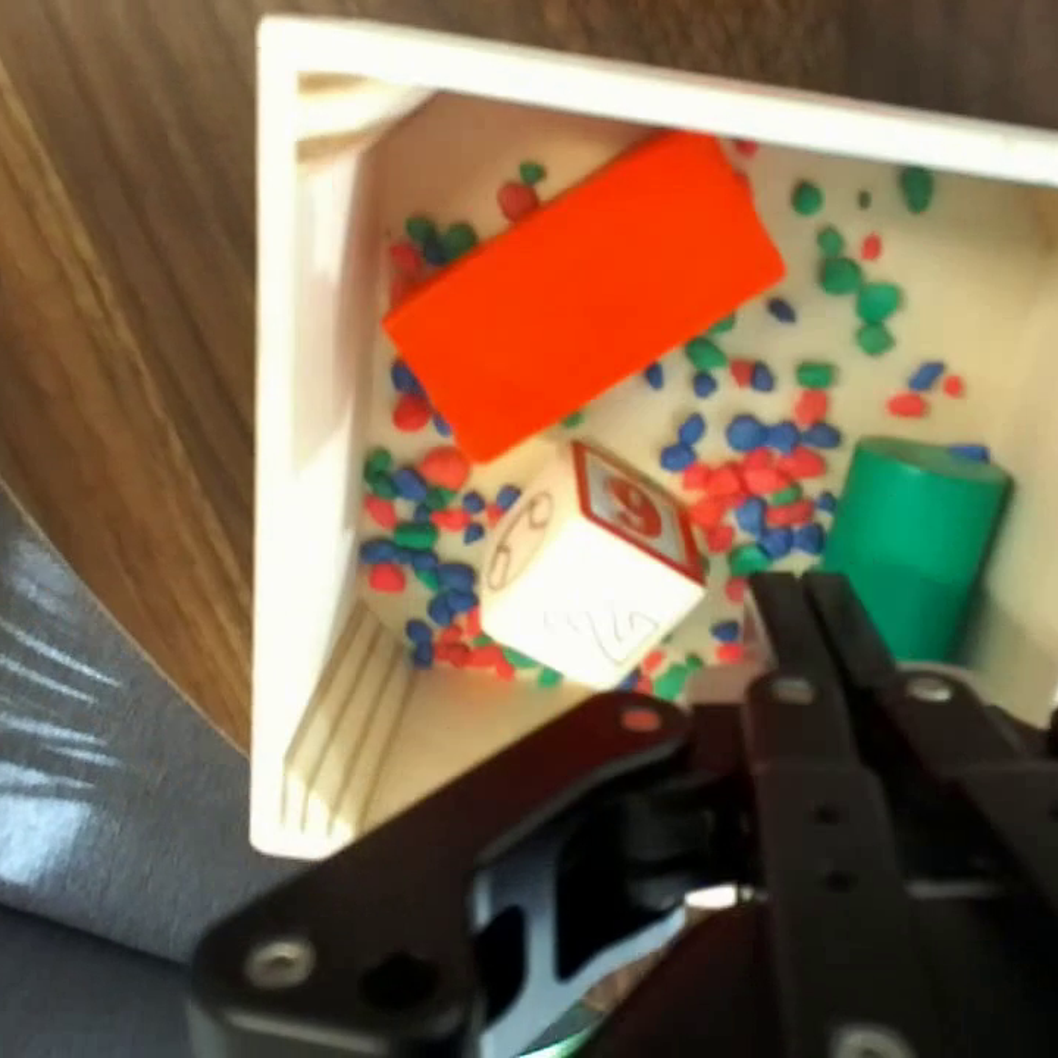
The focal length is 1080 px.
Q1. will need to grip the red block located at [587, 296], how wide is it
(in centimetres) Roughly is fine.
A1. To grasp the red block located at [587, 296], the gripper must open about 3 cm.

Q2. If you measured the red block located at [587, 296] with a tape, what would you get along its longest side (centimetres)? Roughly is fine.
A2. Judging from the image, the red block located at [587, 296] is about 6 cm long.

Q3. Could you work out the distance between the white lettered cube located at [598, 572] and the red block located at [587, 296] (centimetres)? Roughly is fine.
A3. The white lettered cube located at [598, 572] and the red block located at [587, 296] sit about 5 cm from each other.

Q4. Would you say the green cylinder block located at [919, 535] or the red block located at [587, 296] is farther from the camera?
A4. Comparing the green cylinder block located at [919, 535] with the red block located at [587, 296], the object at greater depth is the green cylinder block.

